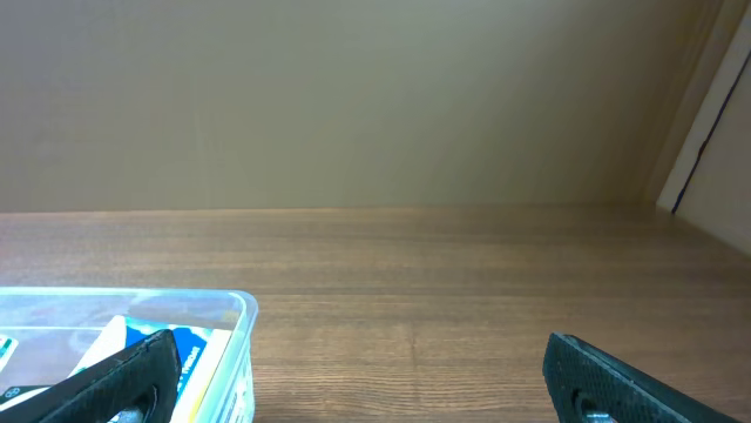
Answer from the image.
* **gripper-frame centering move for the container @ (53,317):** left 23 centimeters, then down 11 centimeters
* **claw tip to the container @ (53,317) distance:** 29 centimeters
